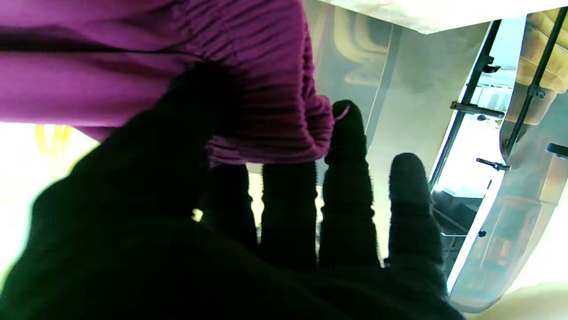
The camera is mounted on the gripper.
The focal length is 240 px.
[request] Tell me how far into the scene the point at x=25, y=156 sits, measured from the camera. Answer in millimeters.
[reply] Roughly 439 mm from the viewpoint.
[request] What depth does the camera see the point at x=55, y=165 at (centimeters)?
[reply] About 45.5 cm.
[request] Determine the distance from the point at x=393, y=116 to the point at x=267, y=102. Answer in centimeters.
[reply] roughly 54.4 cm
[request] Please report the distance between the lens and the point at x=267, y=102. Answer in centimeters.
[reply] About 9.3 cm from the camera.
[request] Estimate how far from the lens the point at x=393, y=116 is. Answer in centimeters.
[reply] Around 56.6 cm.
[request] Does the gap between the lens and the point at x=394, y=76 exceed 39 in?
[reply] no
